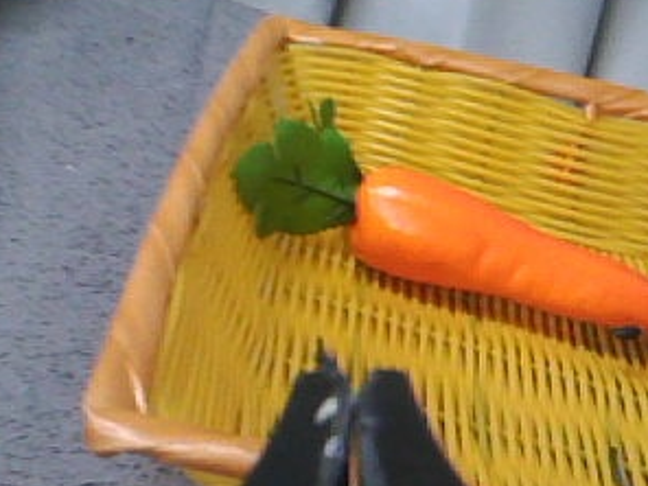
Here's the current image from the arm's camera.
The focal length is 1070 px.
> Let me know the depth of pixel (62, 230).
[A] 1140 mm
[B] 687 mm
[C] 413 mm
[C]
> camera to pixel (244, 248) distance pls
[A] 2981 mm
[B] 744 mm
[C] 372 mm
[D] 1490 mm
[C]
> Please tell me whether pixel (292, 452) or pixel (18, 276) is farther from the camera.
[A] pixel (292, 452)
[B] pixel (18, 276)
[B]
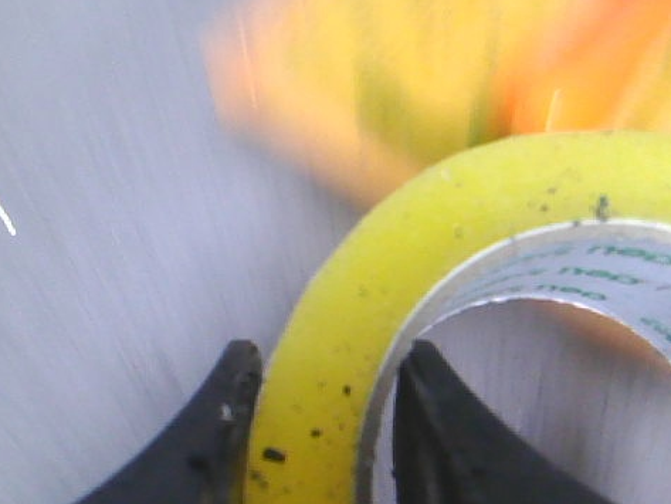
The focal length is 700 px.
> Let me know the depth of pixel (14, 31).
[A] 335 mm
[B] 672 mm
[A]
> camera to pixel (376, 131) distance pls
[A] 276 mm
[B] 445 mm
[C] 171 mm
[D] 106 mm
[A]
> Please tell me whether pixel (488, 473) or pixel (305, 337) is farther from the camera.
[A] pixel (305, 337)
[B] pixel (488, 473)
[A]
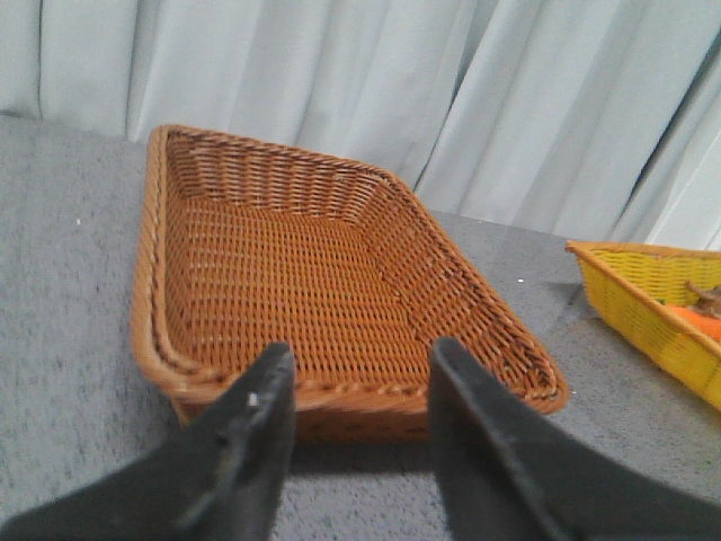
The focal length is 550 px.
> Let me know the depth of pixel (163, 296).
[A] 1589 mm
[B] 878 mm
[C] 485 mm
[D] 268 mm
[D]
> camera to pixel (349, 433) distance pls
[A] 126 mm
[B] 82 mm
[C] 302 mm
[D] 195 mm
[C]
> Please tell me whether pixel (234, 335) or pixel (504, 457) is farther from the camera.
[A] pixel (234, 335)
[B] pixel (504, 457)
[A]
